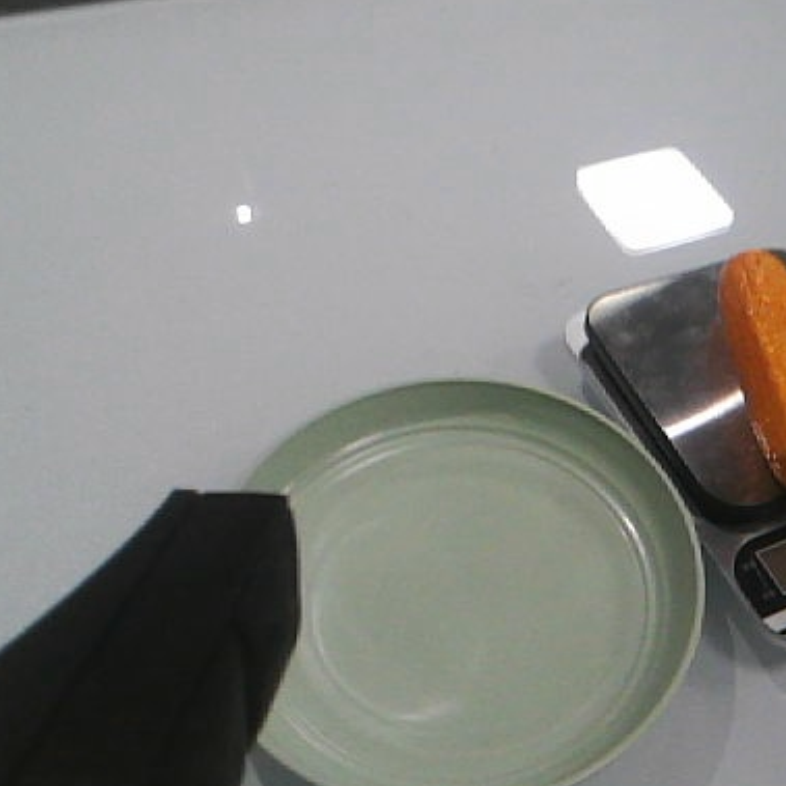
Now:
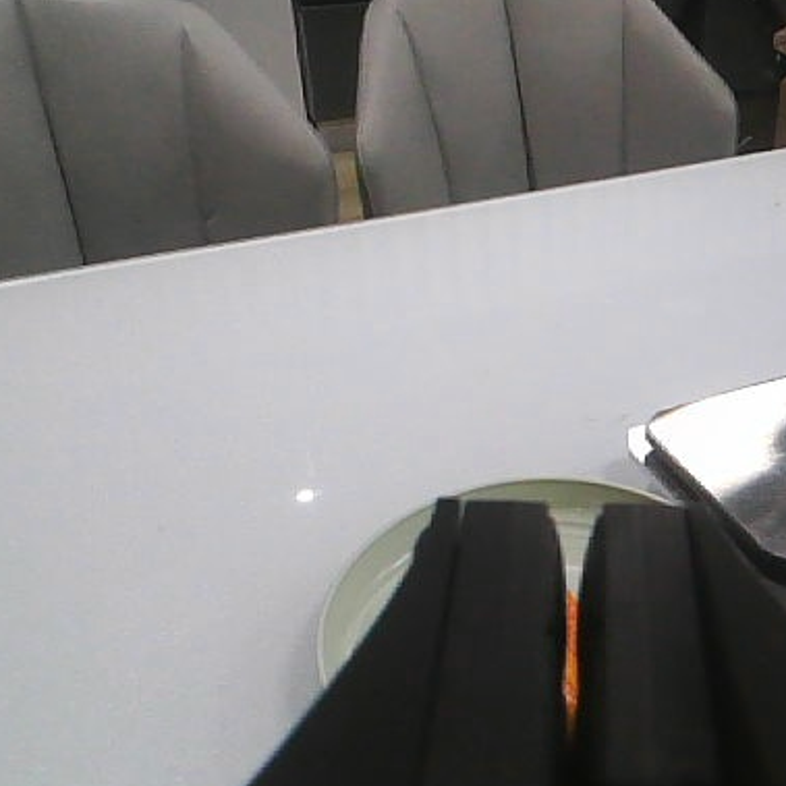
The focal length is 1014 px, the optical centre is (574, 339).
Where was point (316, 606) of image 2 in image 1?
hidden
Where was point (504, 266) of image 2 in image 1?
[439, 59]
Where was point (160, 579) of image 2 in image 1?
[29, 474]
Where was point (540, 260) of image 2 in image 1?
[480, 53]
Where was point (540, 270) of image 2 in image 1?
[479, 68]
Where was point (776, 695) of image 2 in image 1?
on the gripper
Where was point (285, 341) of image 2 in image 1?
[177, 150]
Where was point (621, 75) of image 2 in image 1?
out of view
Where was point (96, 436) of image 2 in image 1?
out of view
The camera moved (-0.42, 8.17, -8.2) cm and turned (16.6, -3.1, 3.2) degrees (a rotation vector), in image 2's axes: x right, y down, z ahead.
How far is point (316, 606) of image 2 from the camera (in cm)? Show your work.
Same point in image 1: hidden, so can't triangulate
Depth by eye: about 49.5 cm
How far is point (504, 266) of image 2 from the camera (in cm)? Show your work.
Same point in image 1: (439, 59)
Lens distortion: small
With the camera's turn undone = (439, 59) rotated by (-16.6, 3.1, -3.2) degrees = (492, 366)
Disparity in y = 366 - 266 = 100 px
Pixels from centre = 366 - 339 = 27 px
Depth = (focal length * move down - pixels from centre * move ahead) / disparity = (1014 * 8.17 - 27 * (-8.2)) / 100 = (8284.38 - (-221.4)) / 100 = 8505.78 / 100 = 85.1 cm
